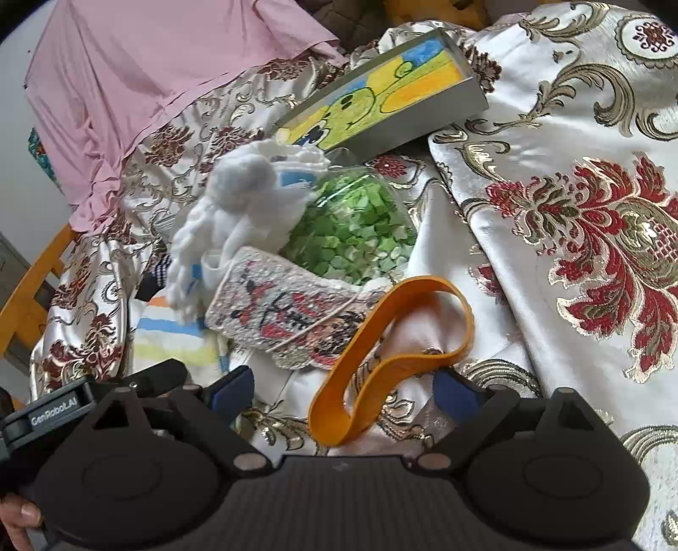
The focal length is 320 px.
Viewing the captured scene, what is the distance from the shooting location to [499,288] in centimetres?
16.3

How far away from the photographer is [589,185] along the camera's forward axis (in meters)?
0.156

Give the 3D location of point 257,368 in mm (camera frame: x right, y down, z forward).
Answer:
(-53, 45, 187)

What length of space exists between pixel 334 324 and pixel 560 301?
121mm

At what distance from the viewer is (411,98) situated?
31.6 cm

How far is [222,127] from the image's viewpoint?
58.3cm

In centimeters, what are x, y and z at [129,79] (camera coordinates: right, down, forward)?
(-75.0, -76.3, 71.4)

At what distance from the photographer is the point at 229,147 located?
557 mm

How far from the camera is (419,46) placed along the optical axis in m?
0.354

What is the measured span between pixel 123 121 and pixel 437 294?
3.970 feet

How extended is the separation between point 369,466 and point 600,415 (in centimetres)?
10.7

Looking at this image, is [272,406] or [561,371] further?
[272,406]

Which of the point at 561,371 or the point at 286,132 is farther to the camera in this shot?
the point at 286,132

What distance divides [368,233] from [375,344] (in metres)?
0.080

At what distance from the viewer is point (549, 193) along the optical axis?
173mm

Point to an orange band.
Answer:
(382, 361)

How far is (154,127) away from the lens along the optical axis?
26.92 inches

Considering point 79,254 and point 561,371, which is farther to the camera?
point 79,254
